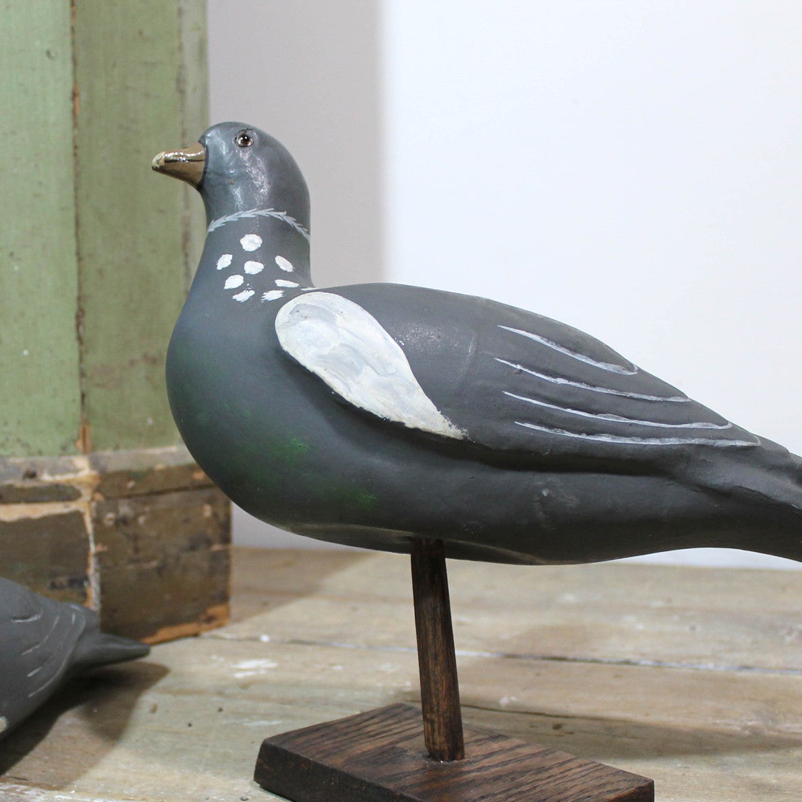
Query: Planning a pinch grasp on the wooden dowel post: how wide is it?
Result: To fit around the wooden dowel post, the fingers should spread 0.6 inches.
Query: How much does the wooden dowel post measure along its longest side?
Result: Based on the photo, the length of the wooden dowel post is estimated at 4.1 inches.
